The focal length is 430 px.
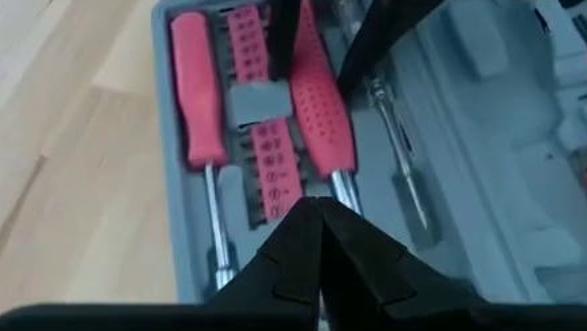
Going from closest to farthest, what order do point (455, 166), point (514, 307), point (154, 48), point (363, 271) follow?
point (514, 307) → point (363, 271) → point (455, 166) → point (154, 48)

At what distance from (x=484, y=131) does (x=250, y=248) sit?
12.5 centimetres

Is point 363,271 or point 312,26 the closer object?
point 363,271

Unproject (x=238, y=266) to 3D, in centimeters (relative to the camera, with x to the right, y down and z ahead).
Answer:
(-2.4, 4.3, 18.6)

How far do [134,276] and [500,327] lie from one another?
191 millimetres

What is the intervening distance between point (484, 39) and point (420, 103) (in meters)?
0.054

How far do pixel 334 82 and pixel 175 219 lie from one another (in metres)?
0.103

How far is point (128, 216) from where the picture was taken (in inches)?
8.29

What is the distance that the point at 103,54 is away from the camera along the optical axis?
24.9 cm

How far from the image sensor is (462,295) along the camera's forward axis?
0.208ft

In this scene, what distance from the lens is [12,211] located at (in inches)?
8.45

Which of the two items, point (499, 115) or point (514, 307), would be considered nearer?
point (514, 307)

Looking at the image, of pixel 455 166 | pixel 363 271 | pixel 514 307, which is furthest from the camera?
pixel 455 166

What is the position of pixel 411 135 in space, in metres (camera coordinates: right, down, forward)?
(0.057, -0.015, 0.209)

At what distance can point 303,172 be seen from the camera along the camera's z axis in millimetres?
206

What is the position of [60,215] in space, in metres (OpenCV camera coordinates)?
(-0.116, 0.025, 0.212)

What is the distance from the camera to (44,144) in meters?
0.228

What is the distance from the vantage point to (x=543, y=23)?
0.752 ft

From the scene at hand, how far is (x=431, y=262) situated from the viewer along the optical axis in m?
0.189

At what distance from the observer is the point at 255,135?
0.212 meters

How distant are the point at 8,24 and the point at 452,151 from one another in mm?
272

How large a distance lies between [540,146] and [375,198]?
8.3cm
